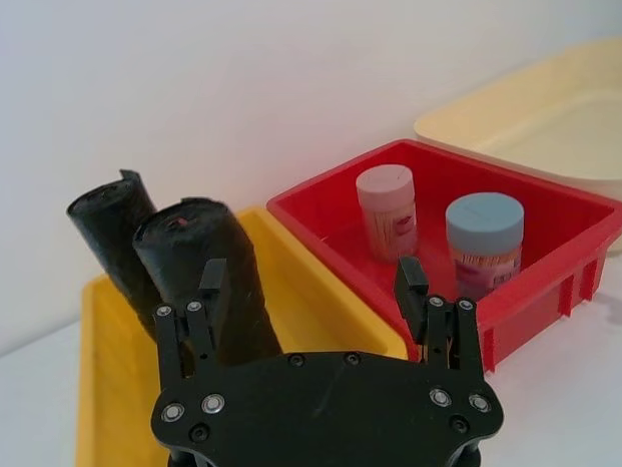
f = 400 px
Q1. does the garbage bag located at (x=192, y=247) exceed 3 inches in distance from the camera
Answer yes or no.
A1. yes

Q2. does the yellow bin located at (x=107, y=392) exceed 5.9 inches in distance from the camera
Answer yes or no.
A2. yes

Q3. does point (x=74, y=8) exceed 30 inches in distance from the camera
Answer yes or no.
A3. no

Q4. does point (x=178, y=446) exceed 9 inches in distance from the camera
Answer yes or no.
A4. no

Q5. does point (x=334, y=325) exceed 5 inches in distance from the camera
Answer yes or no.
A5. yes

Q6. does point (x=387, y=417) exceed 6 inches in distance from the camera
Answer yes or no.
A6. no

